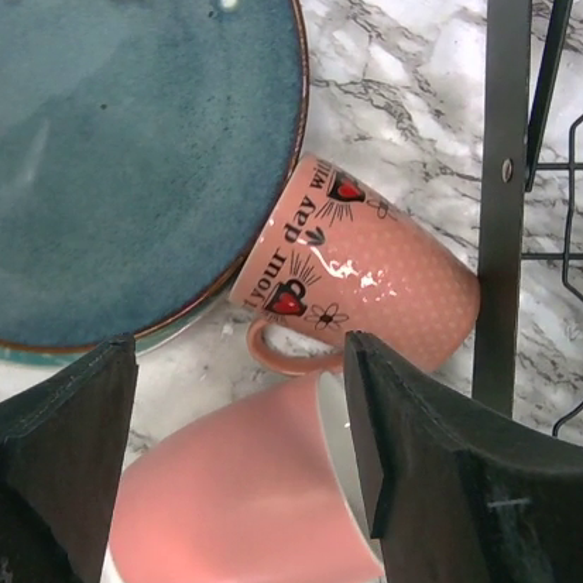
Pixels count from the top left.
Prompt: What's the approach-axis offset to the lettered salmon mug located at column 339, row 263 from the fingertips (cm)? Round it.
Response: 5

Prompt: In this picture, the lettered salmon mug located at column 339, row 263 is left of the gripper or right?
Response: right

